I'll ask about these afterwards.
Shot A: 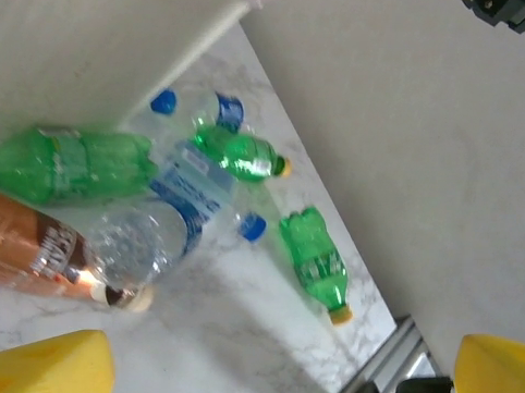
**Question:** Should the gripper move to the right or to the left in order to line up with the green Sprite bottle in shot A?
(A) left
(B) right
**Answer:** A

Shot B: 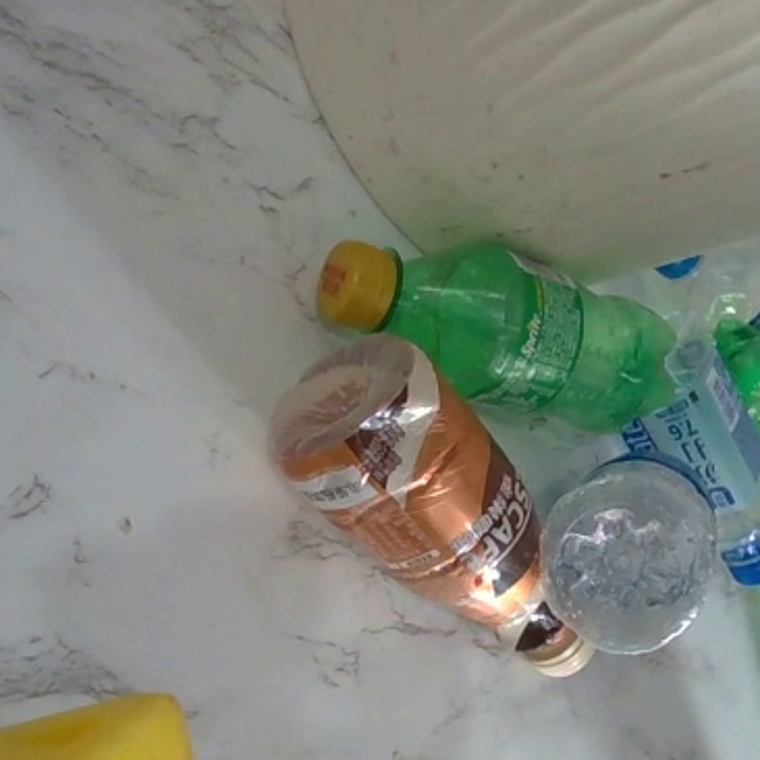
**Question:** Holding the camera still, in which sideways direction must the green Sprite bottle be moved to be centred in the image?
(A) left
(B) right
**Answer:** A

